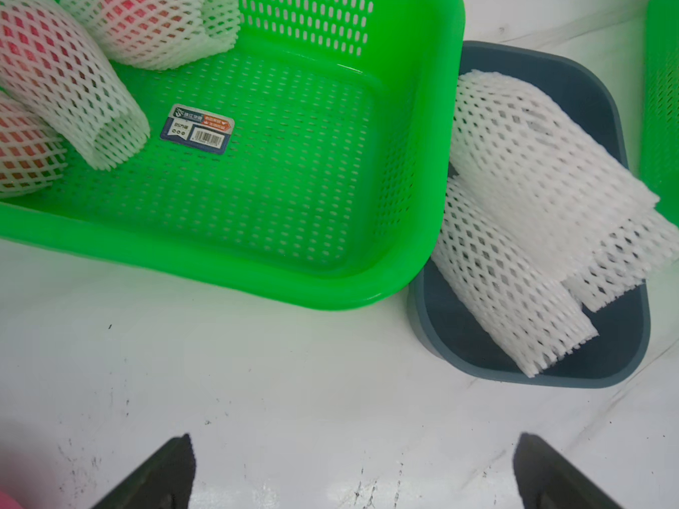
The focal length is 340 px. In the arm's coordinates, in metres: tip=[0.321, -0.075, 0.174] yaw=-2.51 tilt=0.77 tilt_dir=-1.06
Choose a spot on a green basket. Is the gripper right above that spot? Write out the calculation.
Green basket: pixel (302, 219)
Spot straight below the gripper: (330, 404)
Offset right in the picture ~ -0.026 m
Offset up in the picture ~ 0.135 m
Picture right, in the arm's axes = (cos(yaw), sin(yaw)) = (cos(-2.51), sin(-2.51)) = (-0.807, -0.590)
Picture up, in the arm's axes = (-sin(yaw), cos(yaw)) = (0.590, -0.807)
Move = offset right * picture right + offset up * picture up = -0.026 * (-0.807, -0.590) + 0.135 * (0.590, -0.807) = (0.101, -0.094) m
New position = tip + move = (0.321, -0.075) + (0.101, -0.094) = (0.422, -0.169) m
Length of the move = sqrt(0.101**2 + (-0.094)**2) = 0.138 m
Lined up (within 0.02 m)? 0.138 >= 0.02, so no
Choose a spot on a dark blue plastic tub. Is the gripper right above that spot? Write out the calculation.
Dark blue plastic tub: pixel (599, 365)
Spot straight below the gripper: (330, 404)
Offset right in the picture ~ 0.175 m
Offset up in the picture ~ 0.026 m
Picture right, in the arm's axes = (cos(yaw), sin(yaw)) = (cos(-2.51), sin(-2.51)) = (-0.807, -0.590)
Picture up, in the arm's axes = (-sin(yaw), cos(yaw)) = (0.590, -0.807)
Move = offset right * picture right + offset up * picture up = 0.175 * (-0.807, -0.590) + 0.026 * (0.590, -0.807) = (-0.126, -0.124) m
New position = tip + move = (0.321, -0.075) + (-0.126, -0.124) = (0.195, -0.199) m
Length of the move = sqrt((-0.126)**2 + (-0.124)**2) = 0.177 m
Lined up (within 0.02 m)? 0.177 >= 0.02, so no
